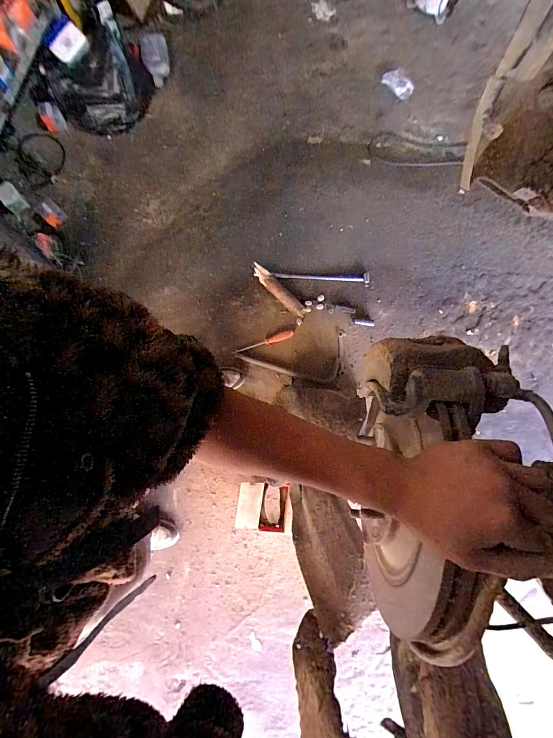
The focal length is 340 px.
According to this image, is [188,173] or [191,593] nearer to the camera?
[191,593]

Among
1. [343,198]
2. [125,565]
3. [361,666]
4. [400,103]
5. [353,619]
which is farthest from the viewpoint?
[400,103]

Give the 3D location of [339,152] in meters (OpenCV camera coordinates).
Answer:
(0.347, -1.194, 1.864)

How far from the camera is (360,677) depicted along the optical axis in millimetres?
1277

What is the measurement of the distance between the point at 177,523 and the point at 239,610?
1.331 feet

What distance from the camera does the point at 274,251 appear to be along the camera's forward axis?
1.585 metres

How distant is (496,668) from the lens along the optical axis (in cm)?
140.4

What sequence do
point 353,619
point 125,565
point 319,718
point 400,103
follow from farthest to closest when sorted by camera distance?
point 400,103
point 353,619
point 319,718
point 125,565

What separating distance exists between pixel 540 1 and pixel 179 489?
4.788ft

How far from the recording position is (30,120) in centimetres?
148.9

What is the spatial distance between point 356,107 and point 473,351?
6.510 feet

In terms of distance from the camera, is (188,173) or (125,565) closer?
(125,565)

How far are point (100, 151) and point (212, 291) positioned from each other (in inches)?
32.99

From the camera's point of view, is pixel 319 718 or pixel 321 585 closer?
pixel 319 718

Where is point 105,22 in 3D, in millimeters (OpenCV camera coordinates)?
(-717, -1447, 1413)

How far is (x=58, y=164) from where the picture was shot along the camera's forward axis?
1619 mm

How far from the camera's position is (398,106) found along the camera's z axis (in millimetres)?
1750

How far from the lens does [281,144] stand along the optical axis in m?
1.831

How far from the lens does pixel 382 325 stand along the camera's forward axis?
1.485 meters

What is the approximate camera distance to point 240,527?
128.3cm

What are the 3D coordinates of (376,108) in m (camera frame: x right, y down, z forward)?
(0.531, -1.379, 1.789)

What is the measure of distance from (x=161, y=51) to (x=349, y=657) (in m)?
2.738

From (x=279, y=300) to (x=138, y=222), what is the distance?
0.824 metres
